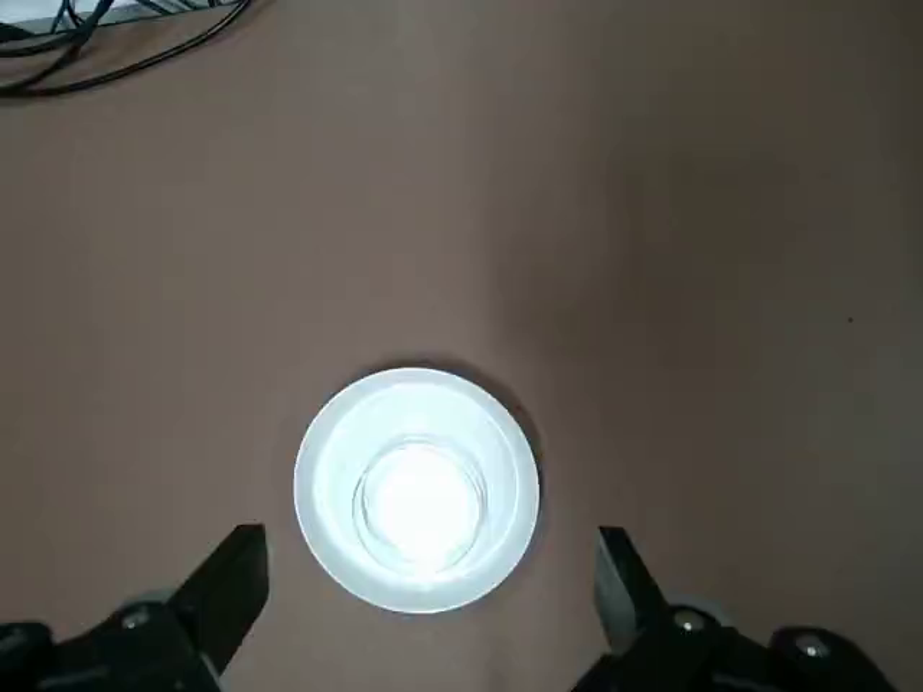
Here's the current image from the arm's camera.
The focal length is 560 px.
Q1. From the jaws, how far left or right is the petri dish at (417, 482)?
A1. left: 0.032 m

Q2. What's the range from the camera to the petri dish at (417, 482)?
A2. 0.431 m

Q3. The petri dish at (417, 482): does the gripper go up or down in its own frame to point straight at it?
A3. down

